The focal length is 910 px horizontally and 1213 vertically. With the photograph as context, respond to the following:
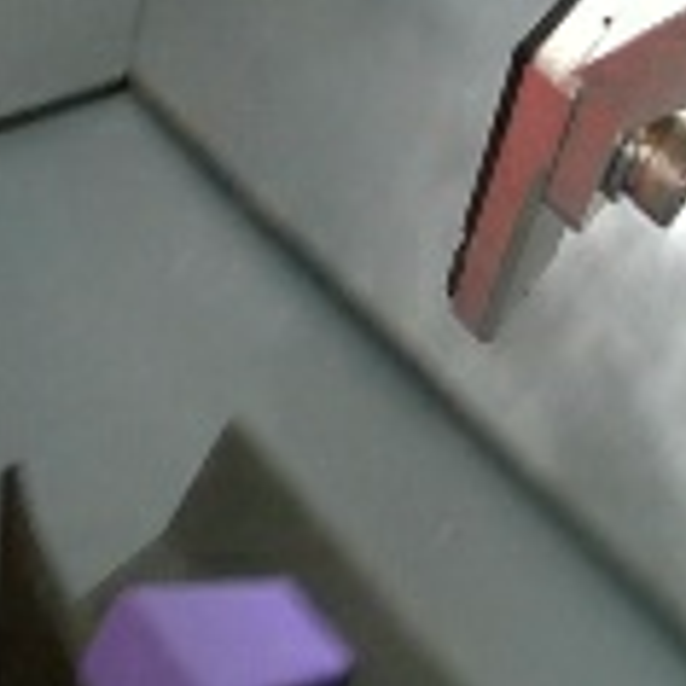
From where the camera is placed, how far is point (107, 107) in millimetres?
499

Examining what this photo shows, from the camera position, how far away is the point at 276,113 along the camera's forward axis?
47.8 centimetres

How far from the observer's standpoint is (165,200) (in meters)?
0.464

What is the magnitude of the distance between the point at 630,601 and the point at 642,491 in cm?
3.4

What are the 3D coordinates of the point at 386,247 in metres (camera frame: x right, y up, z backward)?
(0.020, 0.035, -0.447)

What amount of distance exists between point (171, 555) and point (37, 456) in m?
0.061

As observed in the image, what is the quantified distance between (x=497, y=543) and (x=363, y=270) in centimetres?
11.5

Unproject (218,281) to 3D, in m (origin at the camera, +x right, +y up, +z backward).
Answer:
(-0.061, 0.022, -0.438)

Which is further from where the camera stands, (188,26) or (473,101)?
(188,26)

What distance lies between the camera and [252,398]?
39.8 centimetres

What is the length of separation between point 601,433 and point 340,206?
0.473ft

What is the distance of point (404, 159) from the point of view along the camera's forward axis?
456 millimetres

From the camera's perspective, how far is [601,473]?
0.404 meters

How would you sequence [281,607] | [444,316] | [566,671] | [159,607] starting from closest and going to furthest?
1. [159,607]
2. [281,607]
3. [566,671]
4. [444,316]

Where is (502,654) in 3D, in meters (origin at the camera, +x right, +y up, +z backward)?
(0.058, -0.086, -0.360)

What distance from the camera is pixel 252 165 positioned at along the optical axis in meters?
0.474

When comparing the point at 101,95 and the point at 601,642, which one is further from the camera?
the point at 101,95

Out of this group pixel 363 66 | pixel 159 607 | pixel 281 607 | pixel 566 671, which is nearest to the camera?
pixel 159 607

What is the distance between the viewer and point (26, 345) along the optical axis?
14.69 inches

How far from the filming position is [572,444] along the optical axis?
40.9cm

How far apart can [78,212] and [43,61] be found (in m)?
0.079

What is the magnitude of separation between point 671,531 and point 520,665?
8.2cm

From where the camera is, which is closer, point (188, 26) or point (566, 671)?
point (566, 671)
